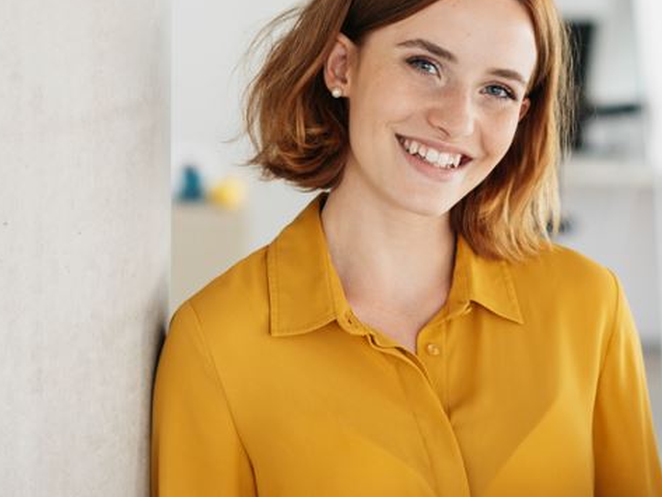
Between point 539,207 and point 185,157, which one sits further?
point 185,157

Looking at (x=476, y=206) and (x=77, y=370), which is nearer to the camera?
(x=77, y=370)

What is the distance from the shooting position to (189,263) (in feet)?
16.1

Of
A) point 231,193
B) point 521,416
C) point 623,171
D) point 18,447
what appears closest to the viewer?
point 18,447

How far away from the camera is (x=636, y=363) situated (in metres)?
1.44

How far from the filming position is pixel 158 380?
4.15 feet

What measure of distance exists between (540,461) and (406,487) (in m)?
0.12

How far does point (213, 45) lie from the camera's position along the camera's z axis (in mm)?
6973

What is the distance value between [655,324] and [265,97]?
228 inches

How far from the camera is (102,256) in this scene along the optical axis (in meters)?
1.17

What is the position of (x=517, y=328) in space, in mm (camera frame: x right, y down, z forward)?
(150, 64, 1369)

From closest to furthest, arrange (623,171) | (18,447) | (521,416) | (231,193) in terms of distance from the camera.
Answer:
1. (18,447)
2. (521,416)
3. (231,193)
4. (623,171)

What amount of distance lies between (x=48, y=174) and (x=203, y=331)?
21 cm

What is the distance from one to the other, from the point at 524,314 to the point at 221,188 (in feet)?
12.3

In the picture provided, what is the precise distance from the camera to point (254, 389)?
1273 mm

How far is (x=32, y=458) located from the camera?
1.13 m

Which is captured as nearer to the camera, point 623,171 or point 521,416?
point 521,416

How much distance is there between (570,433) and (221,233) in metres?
3.57

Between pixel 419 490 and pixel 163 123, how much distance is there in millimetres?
334

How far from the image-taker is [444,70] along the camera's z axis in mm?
1312

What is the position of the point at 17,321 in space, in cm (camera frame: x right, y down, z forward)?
(-20, 5, 111)

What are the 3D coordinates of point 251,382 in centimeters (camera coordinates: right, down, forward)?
(-6, 10, 127)

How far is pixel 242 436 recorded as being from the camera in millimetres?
1275
